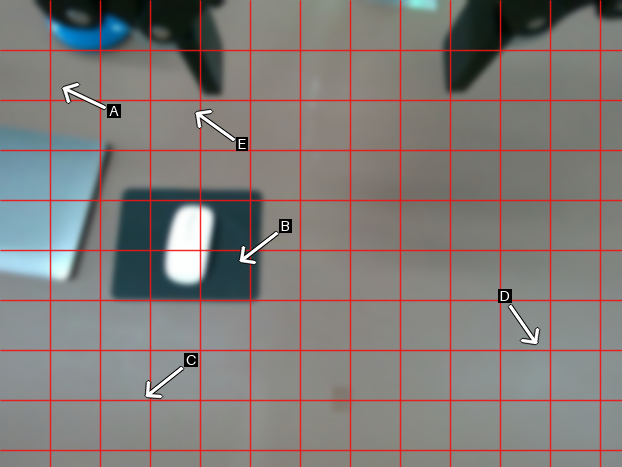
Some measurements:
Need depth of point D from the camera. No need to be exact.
21 inches
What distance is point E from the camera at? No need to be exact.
23 inches
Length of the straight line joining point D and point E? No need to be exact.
24 inches
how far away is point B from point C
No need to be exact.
9 inches
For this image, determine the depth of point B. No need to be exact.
21 inches
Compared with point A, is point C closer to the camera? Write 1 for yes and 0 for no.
1
